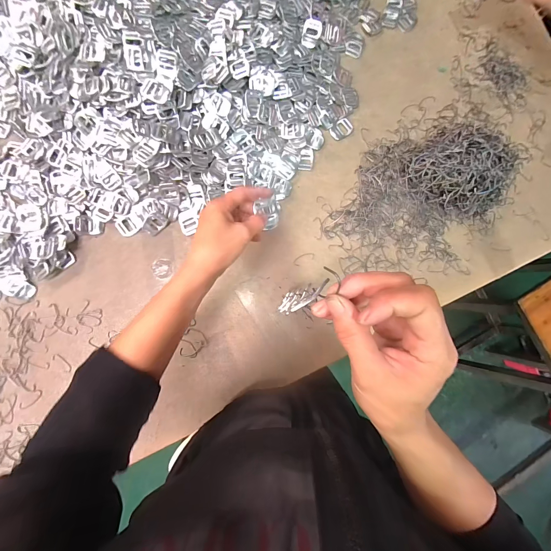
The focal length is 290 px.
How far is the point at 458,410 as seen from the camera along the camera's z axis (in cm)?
128.8

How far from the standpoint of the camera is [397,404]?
181mm

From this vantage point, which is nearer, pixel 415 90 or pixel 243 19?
pixel 243 19

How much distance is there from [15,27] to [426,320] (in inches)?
27.14

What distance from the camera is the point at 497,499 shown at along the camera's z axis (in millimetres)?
244

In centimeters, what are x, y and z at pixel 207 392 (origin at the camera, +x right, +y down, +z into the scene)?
(-10.6, 18.2, 45.2)

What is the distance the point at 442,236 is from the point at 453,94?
26.7cm

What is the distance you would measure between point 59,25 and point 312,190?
44.3 cm

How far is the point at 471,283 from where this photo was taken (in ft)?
1.676

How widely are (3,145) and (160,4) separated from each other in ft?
1.084

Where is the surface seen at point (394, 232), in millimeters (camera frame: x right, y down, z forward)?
(204, -74, 497)

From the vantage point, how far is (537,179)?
52.5 cm

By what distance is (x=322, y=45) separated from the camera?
0.507 meters

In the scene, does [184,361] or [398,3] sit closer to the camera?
[184,361]

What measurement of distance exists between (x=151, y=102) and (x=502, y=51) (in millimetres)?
632

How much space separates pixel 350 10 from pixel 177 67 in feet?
1.142

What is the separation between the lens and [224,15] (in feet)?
1.448

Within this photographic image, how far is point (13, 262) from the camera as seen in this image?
432 millimetres

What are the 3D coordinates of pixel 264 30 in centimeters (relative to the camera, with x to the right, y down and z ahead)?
(-1.8, -38.5, 45.7)

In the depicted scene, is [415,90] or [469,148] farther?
[415,90]

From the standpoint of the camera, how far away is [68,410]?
250mm
